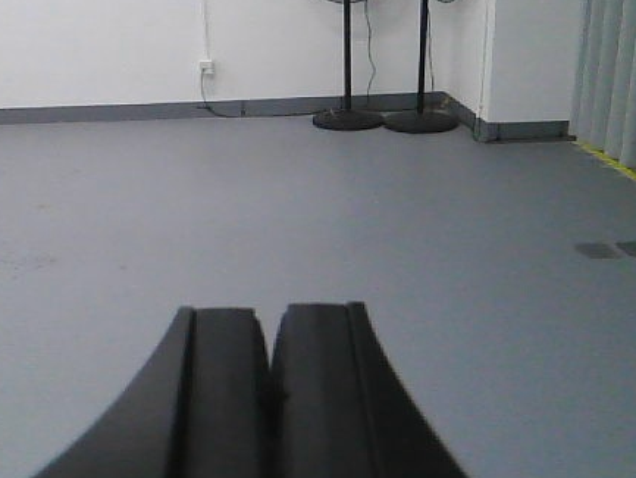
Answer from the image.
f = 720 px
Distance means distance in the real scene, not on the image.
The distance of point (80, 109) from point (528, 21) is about 8.4 feet.
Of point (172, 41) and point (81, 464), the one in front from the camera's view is point (81, 464).
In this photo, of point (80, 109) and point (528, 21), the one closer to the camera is point (528, 21).
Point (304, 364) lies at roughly 0.4 feet from the camera.
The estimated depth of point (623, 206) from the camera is 9.3 feet.
